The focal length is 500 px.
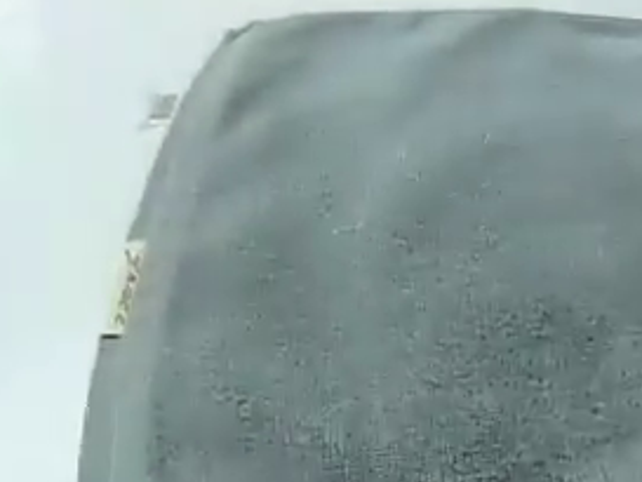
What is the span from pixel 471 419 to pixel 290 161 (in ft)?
0.371

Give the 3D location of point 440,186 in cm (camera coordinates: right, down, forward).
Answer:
(4.1, -1.9, 17.0)

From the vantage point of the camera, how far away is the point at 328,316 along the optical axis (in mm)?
145

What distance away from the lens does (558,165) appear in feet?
0.568

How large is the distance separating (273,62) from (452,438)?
0.189m

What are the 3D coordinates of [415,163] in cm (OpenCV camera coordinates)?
(3.3, -2.8, 17.7)

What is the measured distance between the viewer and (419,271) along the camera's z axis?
15.0cm

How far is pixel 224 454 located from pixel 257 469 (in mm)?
11

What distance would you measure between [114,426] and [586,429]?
14.4 cm

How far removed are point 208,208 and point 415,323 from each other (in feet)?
0.291

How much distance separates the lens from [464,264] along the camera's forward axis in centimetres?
15.0

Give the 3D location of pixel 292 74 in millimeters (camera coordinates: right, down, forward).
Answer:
(-16, -77, 223)

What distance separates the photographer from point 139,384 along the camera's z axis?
0.150 meters

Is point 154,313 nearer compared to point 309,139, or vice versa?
point 154,313

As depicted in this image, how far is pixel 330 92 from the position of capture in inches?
8.19

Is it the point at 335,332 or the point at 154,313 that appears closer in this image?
the point at 335,332

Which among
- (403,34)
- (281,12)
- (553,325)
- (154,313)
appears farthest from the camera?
(281,12)

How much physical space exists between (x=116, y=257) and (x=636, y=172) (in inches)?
8.17

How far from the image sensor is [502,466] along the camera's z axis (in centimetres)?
11.1

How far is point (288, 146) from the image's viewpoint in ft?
0.626

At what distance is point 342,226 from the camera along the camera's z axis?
0.538 feet

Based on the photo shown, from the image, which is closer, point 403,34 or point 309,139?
point 309,139

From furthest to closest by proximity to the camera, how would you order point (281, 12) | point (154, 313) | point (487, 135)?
point (281, 12), point (487, 135), point (154, 313)
